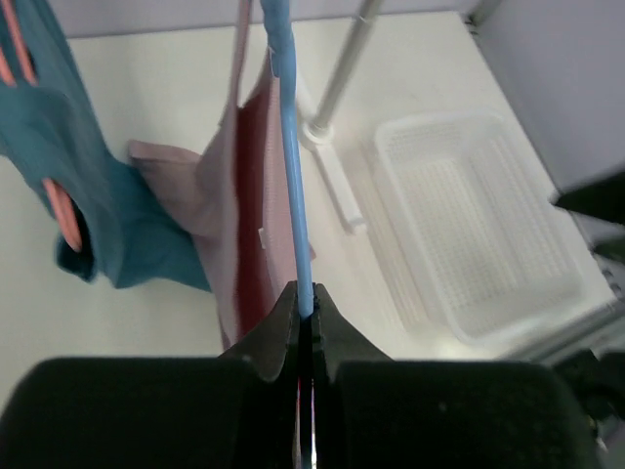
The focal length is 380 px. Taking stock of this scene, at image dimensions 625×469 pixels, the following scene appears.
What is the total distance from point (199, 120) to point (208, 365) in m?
0.618

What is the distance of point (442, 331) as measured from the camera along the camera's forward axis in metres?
0.599

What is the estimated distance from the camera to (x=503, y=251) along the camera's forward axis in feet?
2.206

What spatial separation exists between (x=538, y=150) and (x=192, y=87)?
2.365ft

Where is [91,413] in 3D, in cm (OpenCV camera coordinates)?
(-1.8, 1.4, 3.1)

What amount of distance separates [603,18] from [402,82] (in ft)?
1.205

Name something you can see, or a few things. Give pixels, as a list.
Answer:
- hanger (293, 195)

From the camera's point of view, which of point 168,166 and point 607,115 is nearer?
point 168,166

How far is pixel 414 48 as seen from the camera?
0.777m

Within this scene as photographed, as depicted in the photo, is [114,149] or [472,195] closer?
[114,149]

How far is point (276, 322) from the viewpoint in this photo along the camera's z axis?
9.9cm

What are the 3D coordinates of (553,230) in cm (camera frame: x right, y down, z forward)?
(38.1, -1.3, 60.1)

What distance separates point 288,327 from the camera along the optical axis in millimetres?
95

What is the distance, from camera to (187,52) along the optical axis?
2.061 ft

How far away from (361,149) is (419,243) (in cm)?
22.7

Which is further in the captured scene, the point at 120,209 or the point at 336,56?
the point at 336,56

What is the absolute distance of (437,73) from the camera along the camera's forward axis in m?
0.771

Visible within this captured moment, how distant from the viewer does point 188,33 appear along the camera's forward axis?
2.101 feet
